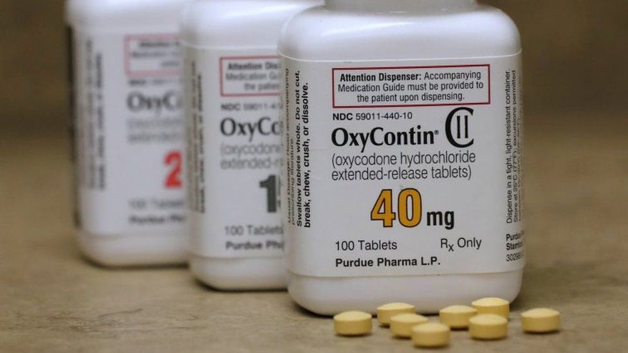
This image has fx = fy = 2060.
The real width of the white label at pixel (403,166) is roughly 1.8 inches.
